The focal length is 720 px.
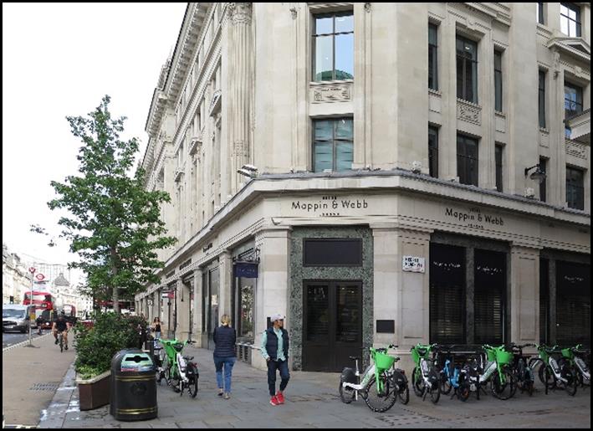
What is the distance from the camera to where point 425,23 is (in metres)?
22.4

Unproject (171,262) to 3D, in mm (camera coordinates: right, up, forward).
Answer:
(-8599, -3232, 49938)

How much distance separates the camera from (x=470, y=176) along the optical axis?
24.0 m

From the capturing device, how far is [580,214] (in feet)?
91.6

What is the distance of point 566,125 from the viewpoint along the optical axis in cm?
1780

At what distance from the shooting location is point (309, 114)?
72.4 ft

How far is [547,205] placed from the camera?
84.8 ft

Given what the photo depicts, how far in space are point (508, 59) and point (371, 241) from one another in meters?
9.25

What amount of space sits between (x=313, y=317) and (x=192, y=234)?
2202 cm

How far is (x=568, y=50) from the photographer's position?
91.3 feet

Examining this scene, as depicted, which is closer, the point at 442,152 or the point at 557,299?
the point at 442,152

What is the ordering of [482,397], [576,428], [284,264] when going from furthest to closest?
1. [284,264]
2. [482,397]
3. [576,428]

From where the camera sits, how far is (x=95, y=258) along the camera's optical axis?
107 feet

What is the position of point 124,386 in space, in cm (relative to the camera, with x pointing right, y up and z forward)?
(-286, -283, 1202)

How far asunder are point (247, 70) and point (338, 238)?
28.1ft

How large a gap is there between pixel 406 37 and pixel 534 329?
10.9 m

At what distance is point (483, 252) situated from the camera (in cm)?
2391

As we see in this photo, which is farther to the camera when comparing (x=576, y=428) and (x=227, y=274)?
(x=227, y=274)

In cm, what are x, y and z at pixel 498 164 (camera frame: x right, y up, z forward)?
(700, 177, 2512)

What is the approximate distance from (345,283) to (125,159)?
14.6 meters

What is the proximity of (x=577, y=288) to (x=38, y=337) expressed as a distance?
3706 centimetres

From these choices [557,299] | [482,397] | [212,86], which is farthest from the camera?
[212,86]

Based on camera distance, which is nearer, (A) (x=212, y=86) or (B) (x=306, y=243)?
(B) (x=306, y=243)
